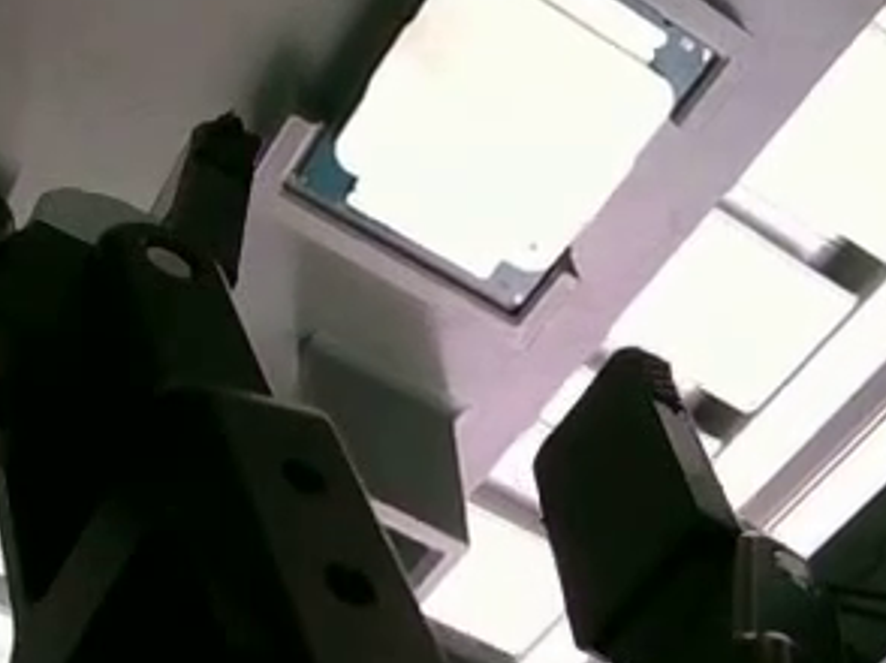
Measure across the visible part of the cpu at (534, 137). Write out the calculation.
True span ≈ 4.3 cm
Edges: (392, 45), (615, 189)
Span in pixels = √((615 - 392)² + (189 - 45)²) = 265 px
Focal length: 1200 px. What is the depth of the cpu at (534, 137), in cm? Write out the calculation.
Depth = focal length × true span / span in pixels = 1200 × 4.3 / 265 = 19.5 cm
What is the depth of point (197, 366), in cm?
10.3
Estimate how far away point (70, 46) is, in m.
0.196
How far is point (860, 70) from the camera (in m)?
0.203
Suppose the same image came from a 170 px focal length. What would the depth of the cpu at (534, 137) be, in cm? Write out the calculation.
Depth = focal length × true span / span in pixels = 170 × 4.3 / 265 = 2.8 cm
